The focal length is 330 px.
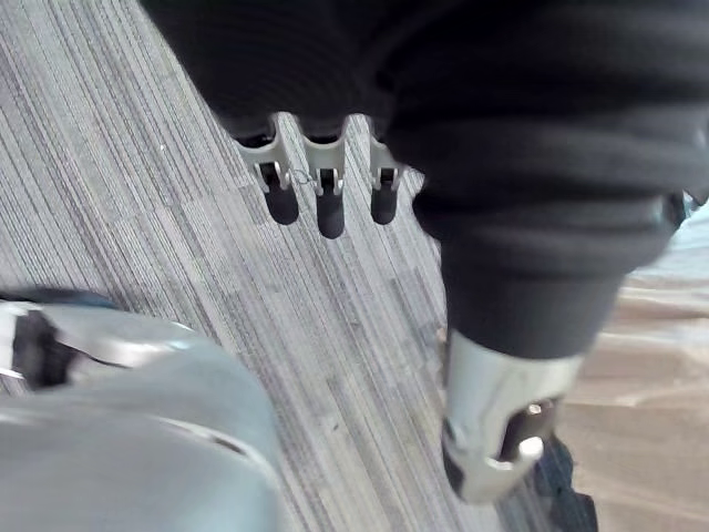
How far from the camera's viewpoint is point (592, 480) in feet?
1.86

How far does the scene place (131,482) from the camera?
151mm

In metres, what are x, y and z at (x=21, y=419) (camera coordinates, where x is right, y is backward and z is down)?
(-0.173, -0.167, 0.072)

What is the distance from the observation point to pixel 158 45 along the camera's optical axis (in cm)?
54.8

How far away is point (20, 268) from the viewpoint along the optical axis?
44.5 cm

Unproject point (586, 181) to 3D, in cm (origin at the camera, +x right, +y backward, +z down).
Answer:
(3.3, -4.9, -1.4)

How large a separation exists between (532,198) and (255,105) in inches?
2.56

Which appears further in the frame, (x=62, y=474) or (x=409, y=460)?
(x=409, y=460)

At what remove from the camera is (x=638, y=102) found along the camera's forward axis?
4.5 cm

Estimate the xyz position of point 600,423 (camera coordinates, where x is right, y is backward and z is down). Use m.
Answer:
(0.367, -0.521, 0.228)

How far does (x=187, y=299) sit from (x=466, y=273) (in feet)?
1.85

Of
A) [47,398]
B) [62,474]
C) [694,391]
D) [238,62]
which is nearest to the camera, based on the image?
[238,62]

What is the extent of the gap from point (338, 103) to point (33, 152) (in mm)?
614

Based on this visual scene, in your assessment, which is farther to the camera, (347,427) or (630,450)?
(347,427)

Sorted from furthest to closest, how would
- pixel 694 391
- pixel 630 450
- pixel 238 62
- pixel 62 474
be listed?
pixel 630 450, pixel 694 391, pixel 62 474, pixel 238 62

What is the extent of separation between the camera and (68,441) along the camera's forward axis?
15.9cm

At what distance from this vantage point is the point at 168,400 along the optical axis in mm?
227

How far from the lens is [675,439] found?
17.65 inches

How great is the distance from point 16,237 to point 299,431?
51.2 cm

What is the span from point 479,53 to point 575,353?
5.5cm

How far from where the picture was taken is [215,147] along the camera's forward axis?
577 millimetres

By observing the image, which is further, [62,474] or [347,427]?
[347,427]

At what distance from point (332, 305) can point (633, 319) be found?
48.1 cm
